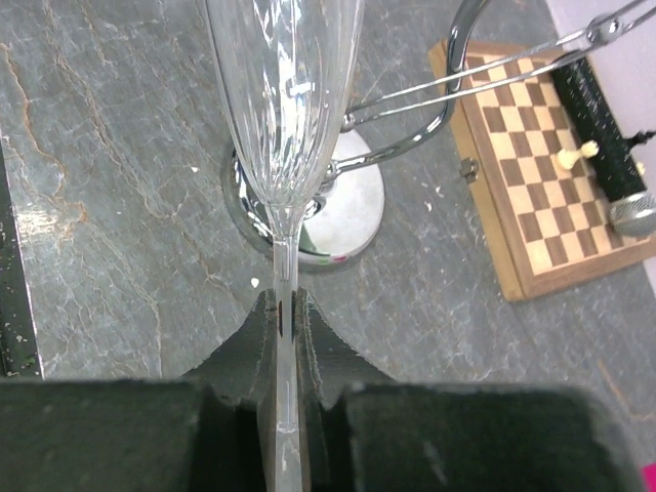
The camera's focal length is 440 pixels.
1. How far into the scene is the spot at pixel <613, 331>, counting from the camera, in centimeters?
Depth: 55.3 centimeters.
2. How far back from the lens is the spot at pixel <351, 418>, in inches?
The spot at pixel <351, 418> sits about 1.3 inches away.
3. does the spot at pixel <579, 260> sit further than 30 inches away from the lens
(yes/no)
no
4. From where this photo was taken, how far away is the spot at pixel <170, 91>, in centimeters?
Maybe 33.8 centimeters.
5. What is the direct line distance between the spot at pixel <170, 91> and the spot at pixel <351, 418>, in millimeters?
Estimated: 357 millimeters.
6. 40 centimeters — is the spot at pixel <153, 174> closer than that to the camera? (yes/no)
yes
